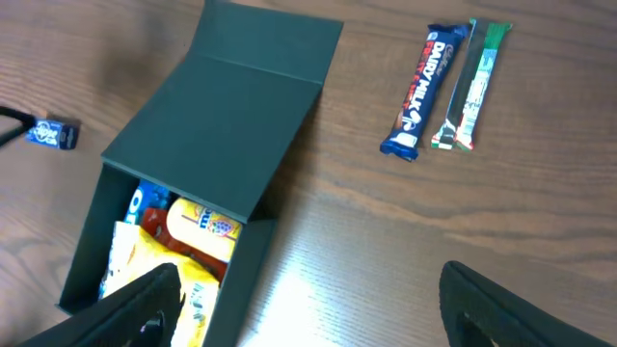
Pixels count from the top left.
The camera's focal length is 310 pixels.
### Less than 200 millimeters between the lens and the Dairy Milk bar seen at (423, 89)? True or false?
false

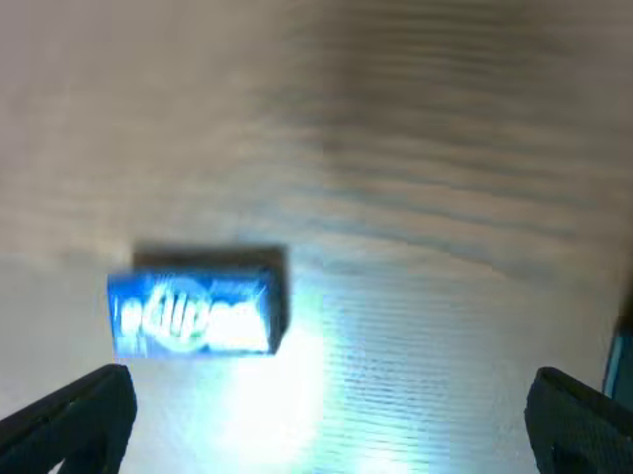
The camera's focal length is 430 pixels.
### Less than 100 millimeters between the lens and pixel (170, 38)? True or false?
false

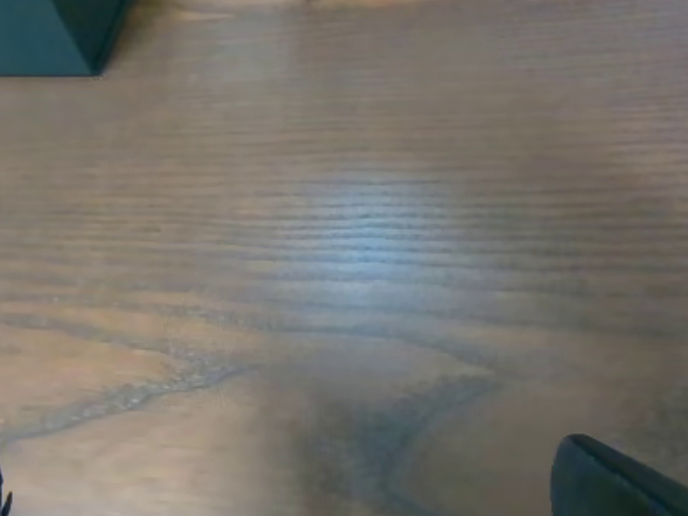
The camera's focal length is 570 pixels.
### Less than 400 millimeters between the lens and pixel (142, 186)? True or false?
true

